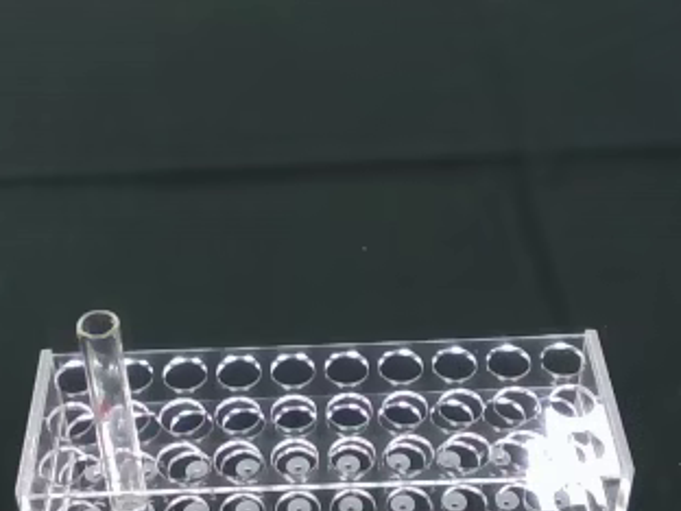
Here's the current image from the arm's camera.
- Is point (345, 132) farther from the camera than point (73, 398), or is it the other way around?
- point (345, 132)
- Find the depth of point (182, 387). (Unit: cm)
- 58.9 cm
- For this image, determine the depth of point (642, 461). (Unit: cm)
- 64.1 cm
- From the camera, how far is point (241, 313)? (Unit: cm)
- 71.4 cm
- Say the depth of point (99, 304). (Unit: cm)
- 72.0 cm
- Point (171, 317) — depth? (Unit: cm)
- 71.2 cm
